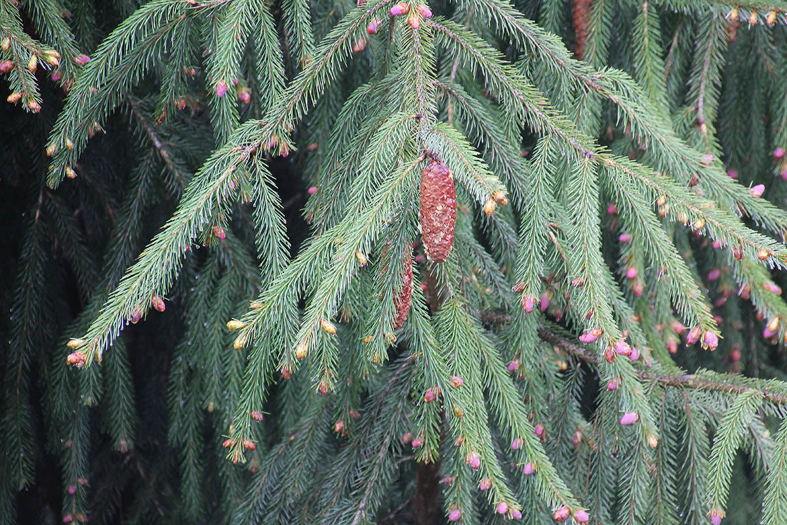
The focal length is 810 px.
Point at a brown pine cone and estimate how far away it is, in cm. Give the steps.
Position in the image: (437, 210)
Endpoints: (436, 160), (438, 261)
Apparent size = √((438 - 436)² + (261 - 160)²) = 101 px
Physical size ≈ 10.2 cm
Distance = focal length × physical size / apparent size = 810 × 10.2 / 101 = 81.8 cm
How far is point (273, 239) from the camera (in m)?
0.932
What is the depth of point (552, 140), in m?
0.934
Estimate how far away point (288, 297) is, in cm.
85.1
